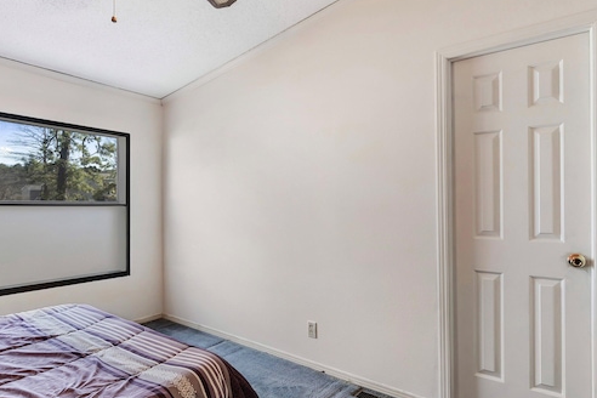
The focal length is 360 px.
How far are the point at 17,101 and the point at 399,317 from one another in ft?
11.2

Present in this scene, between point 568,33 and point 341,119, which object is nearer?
point 568,33

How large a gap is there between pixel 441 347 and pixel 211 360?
1353 mm

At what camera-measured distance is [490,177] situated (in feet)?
6.90

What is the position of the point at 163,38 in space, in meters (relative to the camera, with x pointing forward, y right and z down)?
(2.84, -1.05, -1.23)

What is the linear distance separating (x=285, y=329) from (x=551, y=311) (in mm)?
1752

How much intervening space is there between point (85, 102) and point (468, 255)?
3.47 m

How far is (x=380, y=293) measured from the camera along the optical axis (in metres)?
2.38

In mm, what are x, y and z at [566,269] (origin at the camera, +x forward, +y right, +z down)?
(1882, 1326, 359)

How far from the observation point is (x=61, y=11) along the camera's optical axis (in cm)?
238

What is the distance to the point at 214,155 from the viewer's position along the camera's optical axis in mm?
3444

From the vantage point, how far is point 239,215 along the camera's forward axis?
321 centimetres

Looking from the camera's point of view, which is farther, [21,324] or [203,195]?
[203,195]

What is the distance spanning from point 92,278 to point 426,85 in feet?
10.7

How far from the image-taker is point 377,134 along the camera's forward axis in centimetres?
242

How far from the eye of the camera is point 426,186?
223cm

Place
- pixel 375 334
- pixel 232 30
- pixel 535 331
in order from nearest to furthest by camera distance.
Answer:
pixel 535 331, pixel 375 334, pixel 232 30

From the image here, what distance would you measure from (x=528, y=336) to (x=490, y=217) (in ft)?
2.13

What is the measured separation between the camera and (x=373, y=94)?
2453 millimetres

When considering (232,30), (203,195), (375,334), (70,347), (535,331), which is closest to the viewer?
(70,347)

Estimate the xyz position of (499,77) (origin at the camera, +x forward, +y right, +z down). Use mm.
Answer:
(2106, 1087, -657)

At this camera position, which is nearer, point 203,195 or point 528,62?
point 528,62

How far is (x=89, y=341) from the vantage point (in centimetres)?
169
